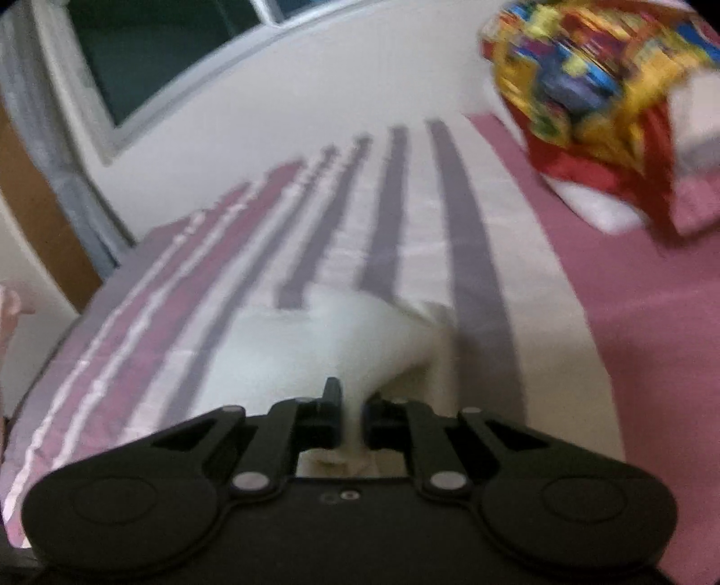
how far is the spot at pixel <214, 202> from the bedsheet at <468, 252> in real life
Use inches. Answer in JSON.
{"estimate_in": 38.6}
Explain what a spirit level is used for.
It is used to check whether a surface is level or upright.
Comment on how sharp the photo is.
Blurry and a bit grainy.
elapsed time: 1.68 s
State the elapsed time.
1.68 s
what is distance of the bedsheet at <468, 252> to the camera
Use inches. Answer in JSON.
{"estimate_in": 13.3}
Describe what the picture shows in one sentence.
A black gripper holds part of a white cloth over a bed with a striped cover, with a colourful bundle at the upper right and a window behind.
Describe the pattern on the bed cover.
It has stripes in pink, grey and off-white.
